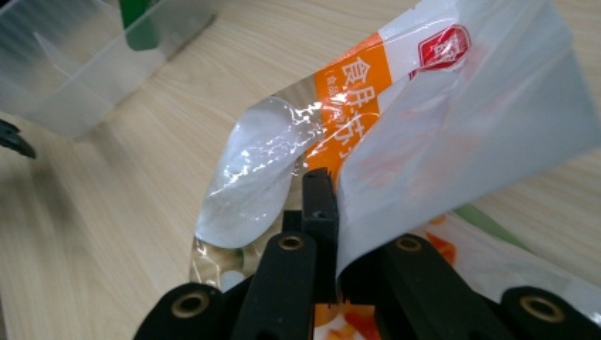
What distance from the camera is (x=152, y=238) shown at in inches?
8.75

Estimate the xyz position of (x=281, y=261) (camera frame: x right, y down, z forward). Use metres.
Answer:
(-0.004, 0.019, 0.064)

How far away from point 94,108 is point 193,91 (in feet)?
0.36

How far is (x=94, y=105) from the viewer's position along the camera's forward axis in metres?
0.31

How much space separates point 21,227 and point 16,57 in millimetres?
204

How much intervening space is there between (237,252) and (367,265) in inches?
3.59

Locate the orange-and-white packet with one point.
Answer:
(427, 119)

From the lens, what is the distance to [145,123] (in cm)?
29.9

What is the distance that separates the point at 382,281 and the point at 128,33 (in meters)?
0.33

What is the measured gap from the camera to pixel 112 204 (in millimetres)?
257

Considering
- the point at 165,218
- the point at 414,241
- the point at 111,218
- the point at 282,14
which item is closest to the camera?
the point at 414,241

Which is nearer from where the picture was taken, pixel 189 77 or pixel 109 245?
pixel 109 245

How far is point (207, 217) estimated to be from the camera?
169 mm

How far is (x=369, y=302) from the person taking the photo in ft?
0.25

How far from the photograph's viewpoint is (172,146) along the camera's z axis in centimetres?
26.6

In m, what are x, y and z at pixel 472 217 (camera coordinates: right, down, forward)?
(0.083, 0.023, 0.147)

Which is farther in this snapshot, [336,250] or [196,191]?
[196,191]

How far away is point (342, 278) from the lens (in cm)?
7.7
